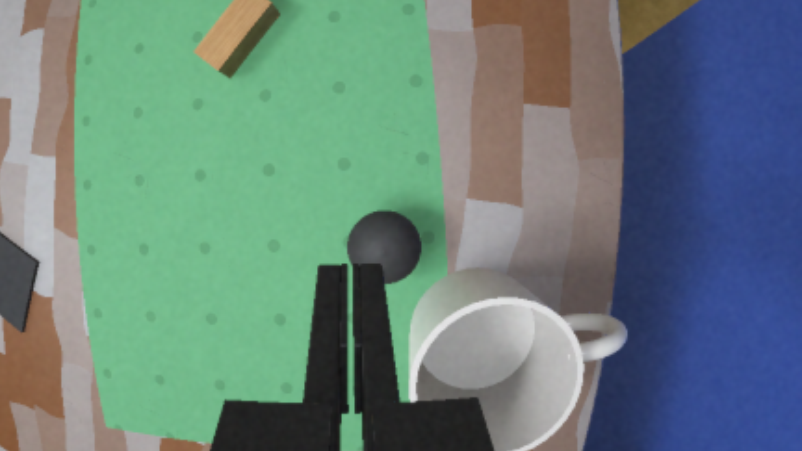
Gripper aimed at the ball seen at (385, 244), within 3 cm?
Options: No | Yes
No
